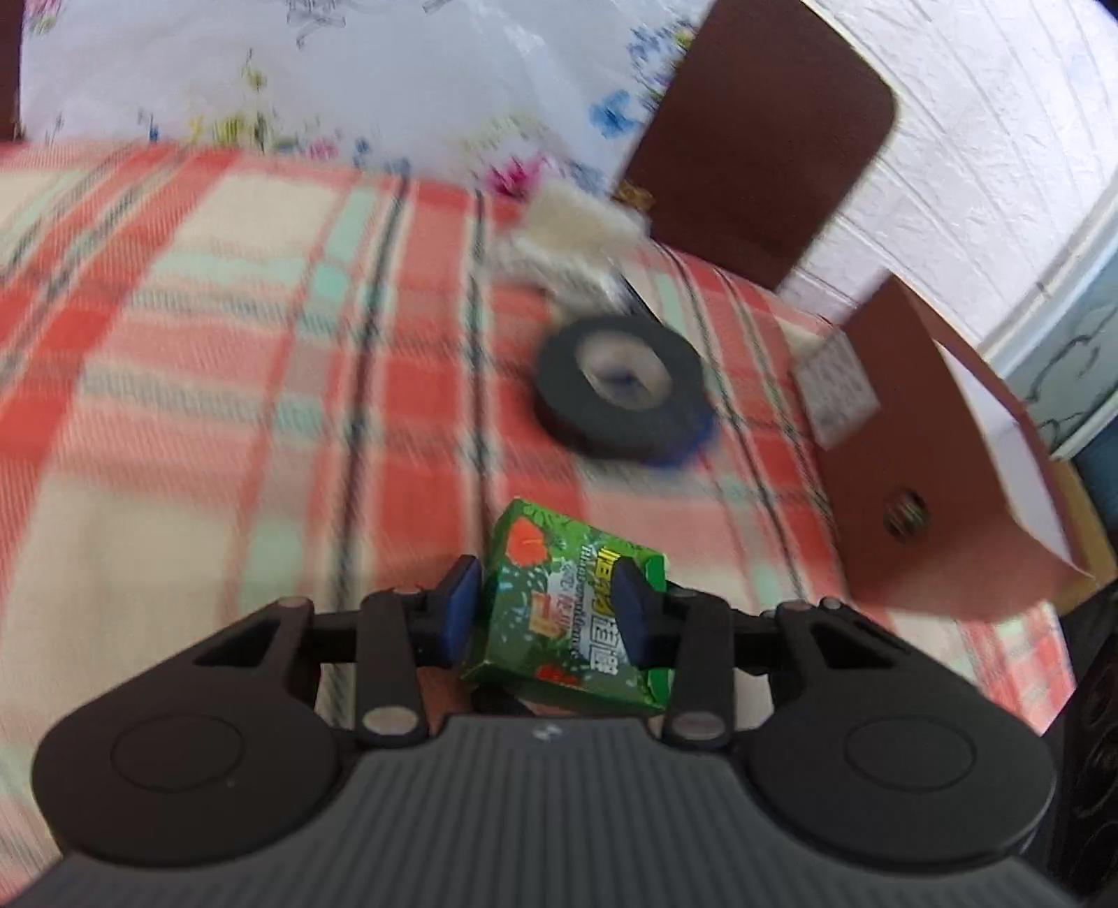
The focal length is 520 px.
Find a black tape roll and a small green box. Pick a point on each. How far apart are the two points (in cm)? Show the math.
Black tape roll: at (619, 383), depth ≈ 20.8 cm
Small green box: at (545, 641), depth ≈ 13.2 cm
Difference across the image ≈ 8.4 cm
Depth difference = 20.8 - 13.2 = 7.6 cm
Distance = √(difference across the image² + depth difference²) = √(8.4² + 7.6²) = 11.3 cm
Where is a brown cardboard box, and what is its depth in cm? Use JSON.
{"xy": [949, 508], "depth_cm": 19.3}
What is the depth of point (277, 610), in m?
0.09
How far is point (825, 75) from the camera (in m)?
0.27
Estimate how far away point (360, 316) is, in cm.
20.2
